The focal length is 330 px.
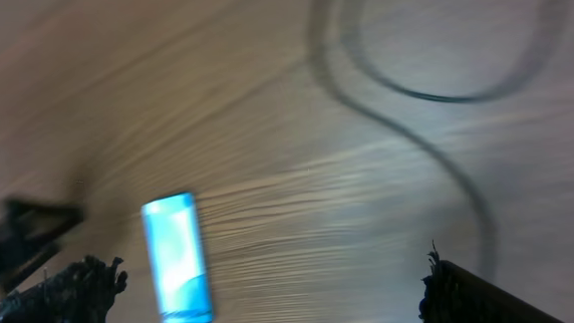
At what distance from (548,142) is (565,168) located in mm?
23

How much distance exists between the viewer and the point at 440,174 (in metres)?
0.301

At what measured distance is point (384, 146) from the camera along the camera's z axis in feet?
1.049

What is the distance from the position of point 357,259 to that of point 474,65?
20.8 cm

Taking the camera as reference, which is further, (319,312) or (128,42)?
(128,42)

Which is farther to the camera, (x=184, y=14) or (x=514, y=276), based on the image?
(x=184, y=14)

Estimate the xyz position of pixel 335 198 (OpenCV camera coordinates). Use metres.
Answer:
(0.049, 0.037, 0.337)

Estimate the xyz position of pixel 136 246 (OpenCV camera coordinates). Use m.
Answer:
(-0.207, 0.117, 0.439)

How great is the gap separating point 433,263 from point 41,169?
1.952 feet

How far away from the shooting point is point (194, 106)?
40.7 centimetres

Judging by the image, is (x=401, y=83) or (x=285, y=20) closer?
(x=401, y=83)

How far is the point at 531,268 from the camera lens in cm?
27.4

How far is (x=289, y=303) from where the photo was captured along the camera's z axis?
0.354 metres

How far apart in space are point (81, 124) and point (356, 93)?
42.1 cm

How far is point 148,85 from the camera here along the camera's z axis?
0.438 metres

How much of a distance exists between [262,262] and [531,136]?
28.1 cm

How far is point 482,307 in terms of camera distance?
7.4cm

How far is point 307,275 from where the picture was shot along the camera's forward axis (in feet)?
1.137

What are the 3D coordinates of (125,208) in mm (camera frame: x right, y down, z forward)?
(-227, 66, 448)

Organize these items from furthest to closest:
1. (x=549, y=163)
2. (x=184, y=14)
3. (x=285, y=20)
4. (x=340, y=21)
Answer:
1. (x=184, y=14)
2. (x=285, y=20)
3. (x=340, y=21)
4. (x=549, y=163)

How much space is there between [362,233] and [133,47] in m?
0.395

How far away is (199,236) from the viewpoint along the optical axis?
0.400 metres

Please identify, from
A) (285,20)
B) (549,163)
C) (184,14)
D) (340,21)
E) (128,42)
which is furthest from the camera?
(128,42)
